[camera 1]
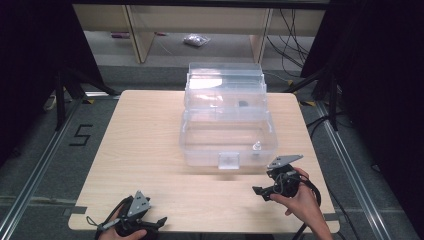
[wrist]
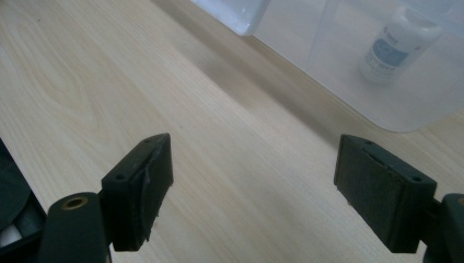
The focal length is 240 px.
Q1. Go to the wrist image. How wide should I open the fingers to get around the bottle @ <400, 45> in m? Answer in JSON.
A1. {"estimate_m": 0.027}

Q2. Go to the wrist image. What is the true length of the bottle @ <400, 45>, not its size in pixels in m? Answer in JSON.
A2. {"estimate_m": 0.056}

